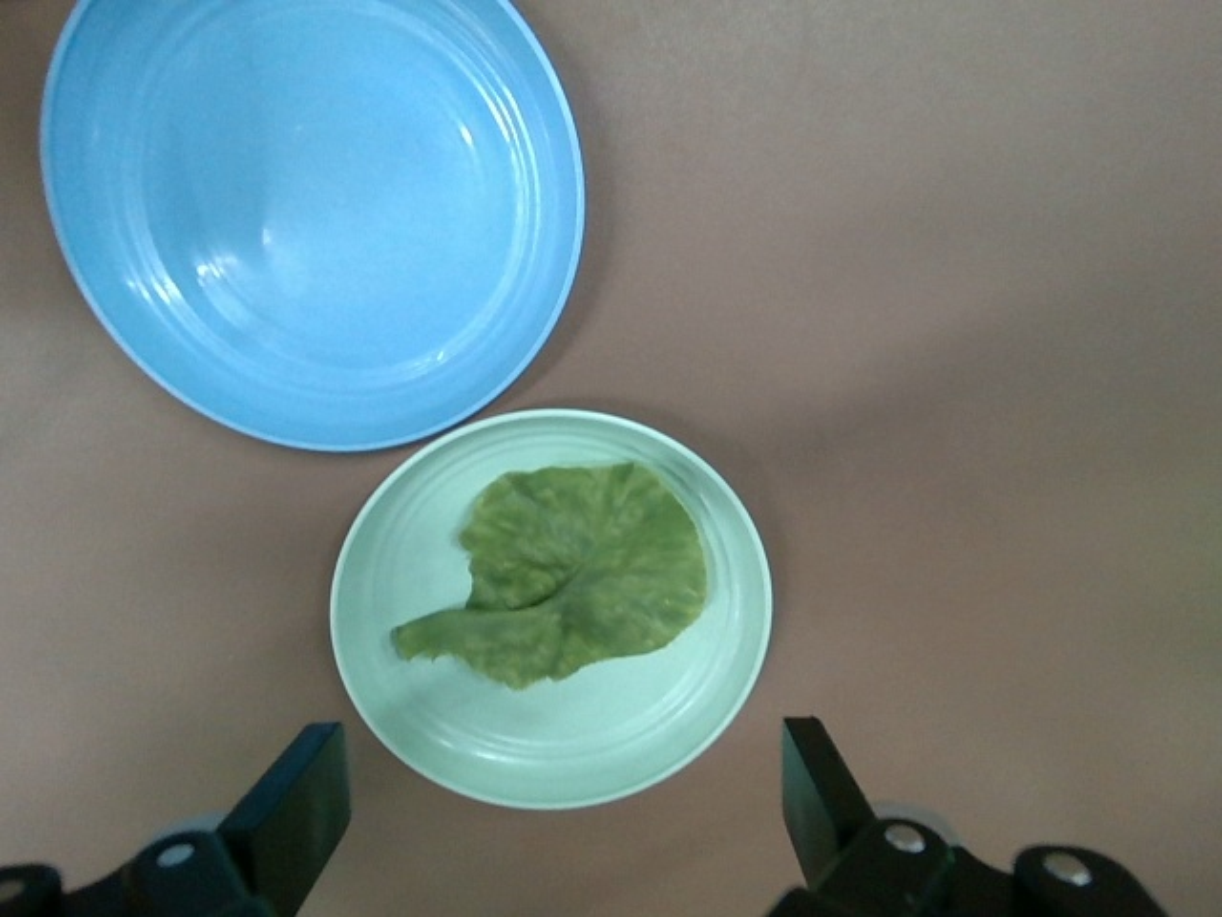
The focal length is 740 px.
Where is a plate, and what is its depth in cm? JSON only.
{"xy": [596, 736], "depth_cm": 36.6}
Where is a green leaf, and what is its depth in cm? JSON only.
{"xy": [587, 554], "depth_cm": 33.8}
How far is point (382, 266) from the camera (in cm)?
30.3
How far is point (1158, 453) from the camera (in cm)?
36.3
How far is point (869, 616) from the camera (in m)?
0.373
